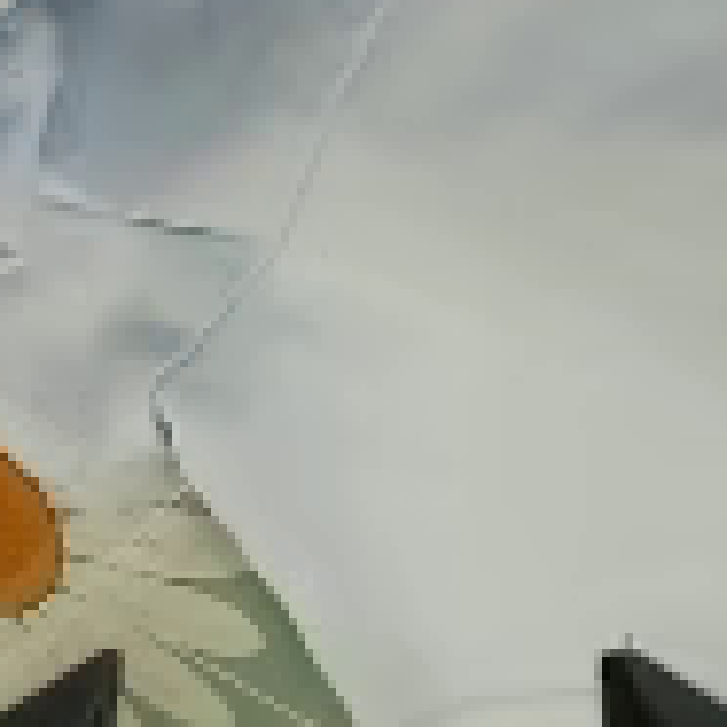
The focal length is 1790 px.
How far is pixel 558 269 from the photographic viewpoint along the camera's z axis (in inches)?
10.74

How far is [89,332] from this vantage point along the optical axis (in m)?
0.296

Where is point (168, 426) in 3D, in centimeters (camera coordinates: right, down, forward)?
(-3.3, 1.1, 30.1)

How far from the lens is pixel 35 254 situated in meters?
0.294

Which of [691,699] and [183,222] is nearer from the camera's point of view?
[691,699]

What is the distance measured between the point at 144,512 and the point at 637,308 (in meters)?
0.104

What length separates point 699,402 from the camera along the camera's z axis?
27.3 cm

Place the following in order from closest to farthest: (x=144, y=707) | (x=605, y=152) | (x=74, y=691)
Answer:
(x=74, y=691), (x=605, y=152), (x=144, y=707)

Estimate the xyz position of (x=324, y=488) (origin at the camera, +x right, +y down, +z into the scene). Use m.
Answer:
(-0.007, 0.021, 0.303)

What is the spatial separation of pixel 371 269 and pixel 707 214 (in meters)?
0.055

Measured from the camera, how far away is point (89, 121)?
28.2 cm

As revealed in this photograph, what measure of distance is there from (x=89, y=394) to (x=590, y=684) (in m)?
0.098

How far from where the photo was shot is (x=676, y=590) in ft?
0.952

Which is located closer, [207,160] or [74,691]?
[74,691]

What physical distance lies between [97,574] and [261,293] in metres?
0.079

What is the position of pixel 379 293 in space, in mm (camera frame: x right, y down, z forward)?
(2, -11, 285)

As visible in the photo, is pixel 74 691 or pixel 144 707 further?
pixel 144 707

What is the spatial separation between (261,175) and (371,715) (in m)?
0.106

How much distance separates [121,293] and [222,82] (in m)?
0.040

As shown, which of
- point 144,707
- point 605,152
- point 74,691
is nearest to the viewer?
point 74,691

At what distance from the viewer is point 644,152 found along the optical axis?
259 mm

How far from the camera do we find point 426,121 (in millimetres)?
269

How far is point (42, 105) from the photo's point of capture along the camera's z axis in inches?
10.38
